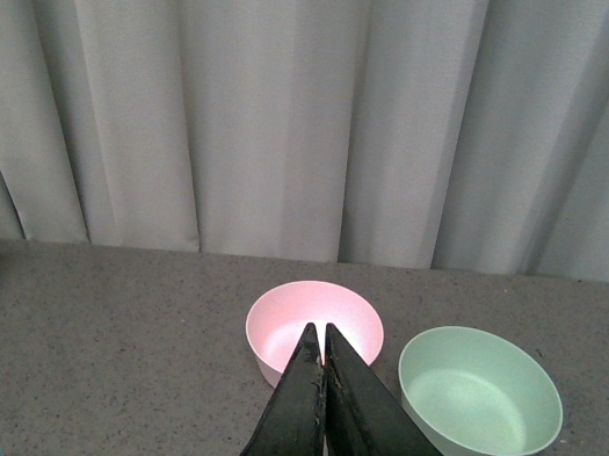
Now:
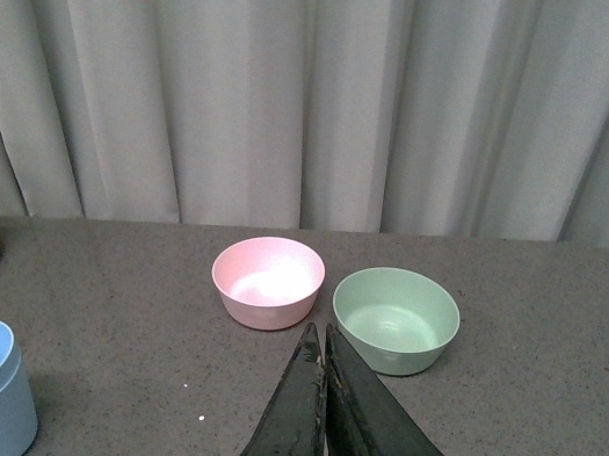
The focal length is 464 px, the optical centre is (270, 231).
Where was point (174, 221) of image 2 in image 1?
[193, 249]
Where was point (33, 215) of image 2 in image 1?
[30, 238]
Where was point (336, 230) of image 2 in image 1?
[382, 265]
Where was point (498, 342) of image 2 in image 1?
[598, 426]
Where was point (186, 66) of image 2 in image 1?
[214, 72]
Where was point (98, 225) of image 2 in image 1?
[105, 253]
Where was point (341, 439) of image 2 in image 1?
on the gripper
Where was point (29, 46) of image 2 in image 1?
[26, 46]
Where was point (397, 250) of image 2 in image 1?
[455, 292]
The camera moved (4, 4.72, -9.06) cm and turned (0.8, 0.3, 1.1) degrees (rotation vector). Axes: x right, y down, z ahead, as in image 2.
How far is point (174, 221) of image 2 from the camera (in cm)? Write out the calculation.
Match in image 1: (193, 249)
Lens distortion: small
Corrected for the turn = (193, 249) rotated by (-0.8, -0.3, -1.1) degrees = (191, 257)
Shift in y = 257 − 221 = 36 px
Pixels from centre = 257 − 231 = 26 px
Depth = (focal length × move down − pixels from centre × move ahead) ÷ shift = (464 × 4.72 − 26 × (-9.06)) ÷ 36 = (2190.08 − (-235.56)) ÷ 36 = 2425.64 ÷ 36 = 67.4 cm
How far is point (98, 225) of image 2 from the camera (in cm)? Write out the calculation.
Match in image 1: (105, 253)
Lens distortion: small
Corrected for the turn = (105, 253) rotated by (-0.8, -0.3, -1.1) degrees = (103, 263)
Shift in y = 263 − 225 = 38 px
Pixels from centre = 263 − 231 = 32 px
Depth = (focal length × move down − pixels from centre × move ahead) ÷ shift = (464 × 4.72 − 32 × (-9.06)) ÷ 38 = (2190.08 − (-289.92)) ÷ 38 = 2480 ÷ 38 = 65.3 cm
